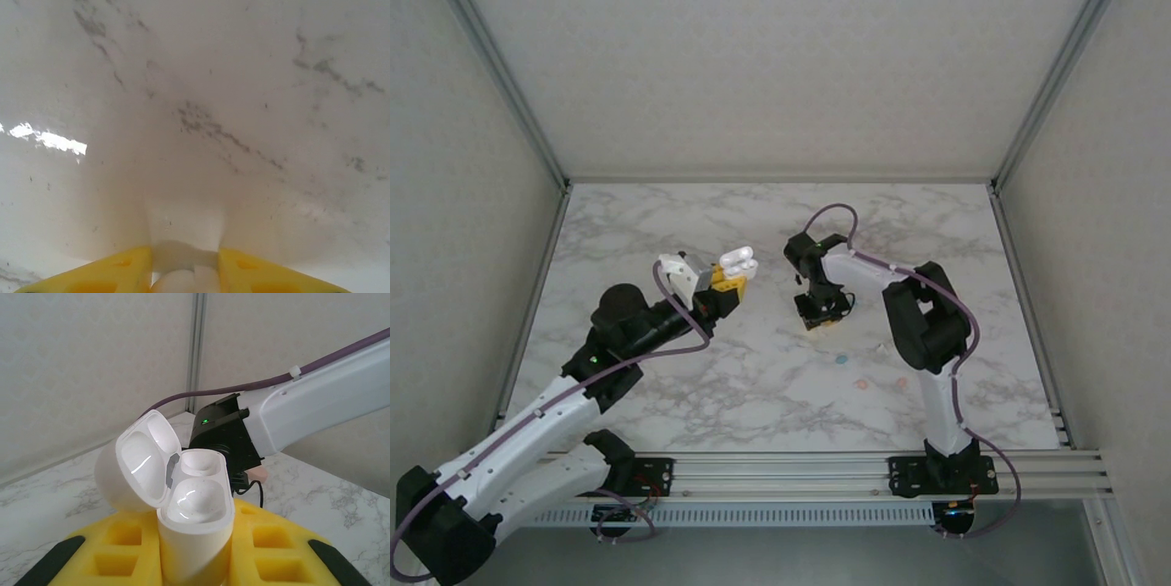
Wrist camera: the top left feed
Q: what is distance of the surface at (17, 76) to the camera
I need it in centimetres. A rough figure will do. Tell me briefly.
A: The surface at (17, 76) has a depth from the camera of 7 cm.
Q: So how far away from us is the table at (261, 73) in this picture? I need it in centimetres. A rough figure will do. Tell me briefly.
A: The distance from the camera to the table at (261, 73) is 7 cm.
Q: What distance separates the surface at (165, 167) from the camera? I need it in centimetres. A rough figure will do. Tell me briefly.
A: From the viewpoint of this photo, the surface at (165, 167) is 8 cm away.
Q: How much is the distance from the surface at (74, 43) to the table at (261, 73)? I need it in centimetres. A rough figure will do. Tell me briefly.
A: distance from the surface at (74, 43) to the table at (261, 73) is roughly 4 cm
